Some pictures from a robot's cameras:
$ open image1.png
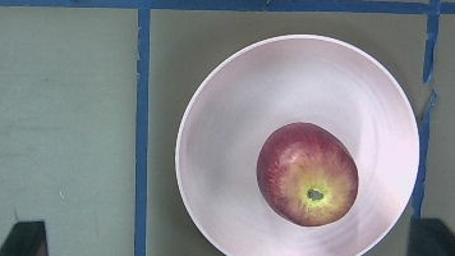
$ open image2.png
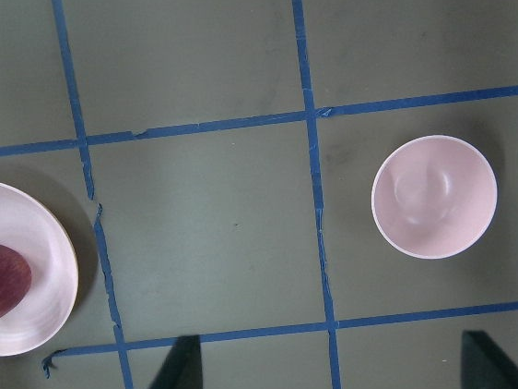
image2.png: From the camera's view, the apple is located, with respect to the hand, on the left.
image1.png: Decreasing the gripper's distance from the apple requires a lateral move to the right.
